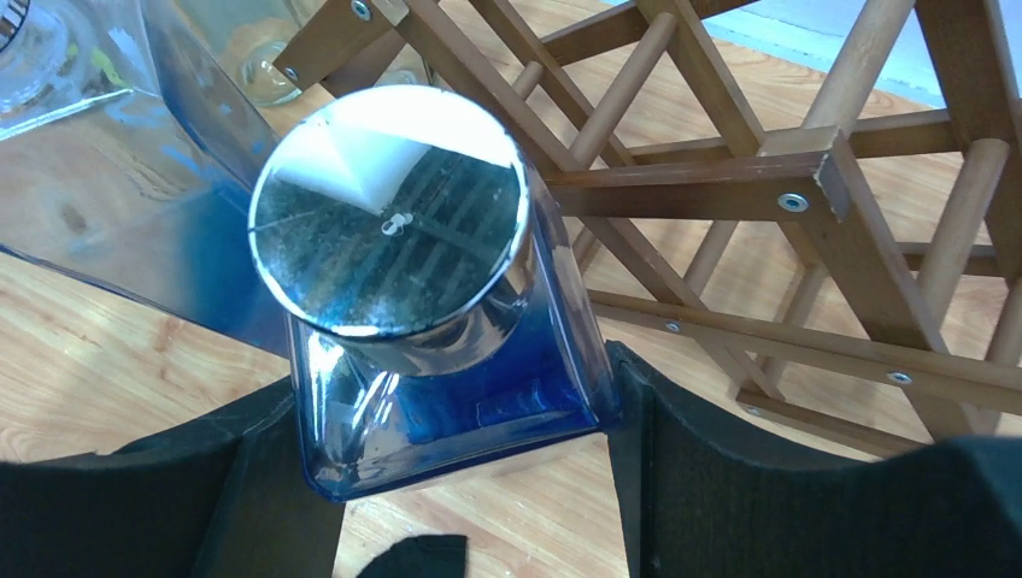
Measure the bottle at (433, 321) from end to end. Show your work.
Physical size ~ 6.7 cm
Endpoints: (377, 88), (469, 470)
Size in the image = sqrt((469 - 377)**2 + (470 - 88)**2) = 393 px
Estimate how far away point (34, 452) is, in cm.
37.0
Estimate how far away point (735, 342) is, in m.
0.262
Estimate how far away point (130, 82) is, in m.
0.117
